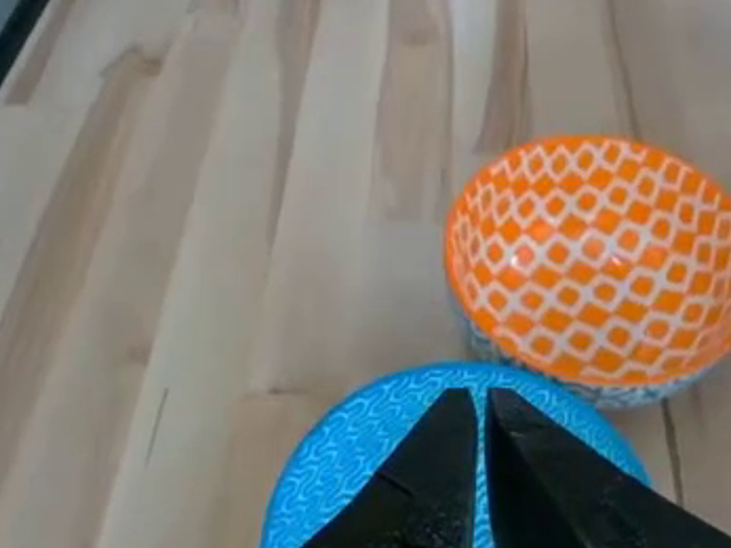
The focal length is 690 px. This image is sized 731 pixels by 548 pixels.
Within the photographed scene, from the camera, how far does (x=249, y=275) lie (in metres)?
0.330

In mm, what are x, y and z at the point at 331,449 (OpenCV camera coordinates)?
(-10, 56, 219)

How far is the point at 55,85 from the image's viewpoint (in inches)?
16.97

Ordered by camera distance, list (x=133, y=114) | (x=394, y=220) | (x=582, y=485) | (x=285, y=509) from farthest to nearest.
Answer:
(x=133, y=114) > (x=394, y=220) > (x=285, y=509) > (x=582, y=485)

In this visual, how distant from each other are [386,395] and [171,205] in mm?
188

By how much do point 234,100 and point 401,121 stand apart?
9.8cm

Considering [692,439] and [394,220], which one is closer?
[692,439]

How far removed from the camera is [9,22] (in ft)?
1.565

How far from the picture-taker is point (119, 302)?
0.328 m

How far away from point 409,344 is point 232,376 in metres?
0.077

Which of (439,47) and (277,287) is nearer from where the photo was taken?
(277,287)

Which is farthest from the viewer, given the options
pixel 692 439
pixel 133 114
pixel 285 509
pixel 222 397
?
pixel 133 114

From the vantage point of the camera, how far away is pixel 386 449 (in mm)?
219

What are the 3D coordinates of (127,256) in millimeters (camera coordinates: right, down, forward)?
(-114, -8, 345)

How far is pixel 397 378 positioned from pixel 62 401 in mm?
158

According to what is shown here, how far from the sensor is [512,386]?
21.8cm

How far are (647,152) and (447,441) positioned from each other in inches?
8.91

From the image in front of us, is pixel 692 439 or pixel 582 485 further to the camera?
pixel 692 439

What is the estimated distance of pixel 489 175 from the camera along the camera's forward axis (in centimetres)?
27.6

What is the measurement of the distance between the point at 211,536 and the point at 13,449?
94 mm

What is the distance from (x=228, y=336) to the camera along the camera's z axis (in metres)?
0.310

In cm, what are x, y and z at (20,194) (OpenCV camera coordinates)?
(-17.8, -4.0, 37.8)

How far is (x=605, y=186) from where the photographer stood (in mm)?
287
